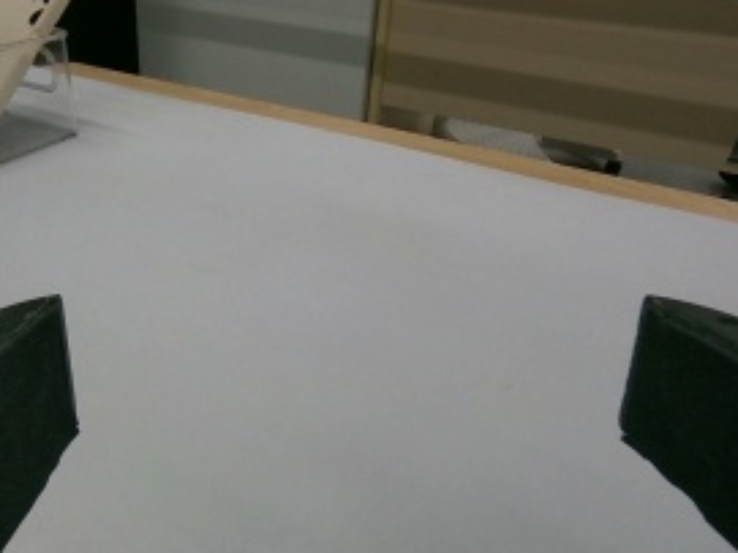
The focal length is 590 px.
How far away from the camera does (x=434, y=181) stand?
406 millimetres

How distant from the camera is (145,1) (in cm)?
165.4

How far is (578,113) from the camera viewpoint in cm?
141.6

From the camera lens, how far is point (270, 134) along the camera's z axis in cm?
45.4

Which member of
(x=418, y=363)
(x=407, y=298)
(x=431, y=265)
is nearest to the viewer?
(x=418, y=363)

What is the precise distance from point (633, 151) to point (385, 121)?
60.6 cm

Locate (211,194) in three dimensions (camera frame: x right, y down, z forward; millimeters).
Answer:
(-99, -51, 362)

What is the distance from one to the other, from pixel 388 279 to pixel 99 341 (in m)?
0.14

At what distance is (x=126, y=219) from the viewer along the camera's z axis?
1.065ft

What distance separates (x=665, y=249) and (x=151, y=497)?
30.3cm

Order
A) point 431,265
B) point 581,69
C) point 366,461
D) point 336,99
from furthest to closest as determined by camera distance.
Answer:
point 336,99 → point 581,69 → point 431,265 → point 366,461

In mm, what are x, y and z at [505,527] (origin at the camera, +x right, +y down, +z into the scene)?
(41, 77, 189)

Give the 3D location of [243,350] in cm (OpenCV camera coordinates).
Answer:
(-5.3, 3.1, 24.3)

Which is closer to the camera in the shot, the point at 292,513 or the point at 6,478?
the point at 6,478

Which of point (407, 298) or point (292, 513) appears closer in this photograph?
point (292, 513)

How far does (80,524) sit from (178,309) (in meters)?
0.11

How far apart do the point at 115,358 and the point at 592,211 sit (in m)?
0.30

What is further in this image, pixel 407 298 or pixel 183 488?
pixel 407 298

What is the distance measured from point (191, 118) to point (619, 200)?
0.32m

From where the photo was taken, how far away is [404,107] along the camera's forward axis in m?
1.56

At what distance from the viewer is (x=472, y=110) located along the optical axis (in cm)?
150.3

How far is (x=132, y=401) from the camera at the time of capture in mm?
211

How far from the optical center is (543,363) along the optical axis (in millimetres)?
258
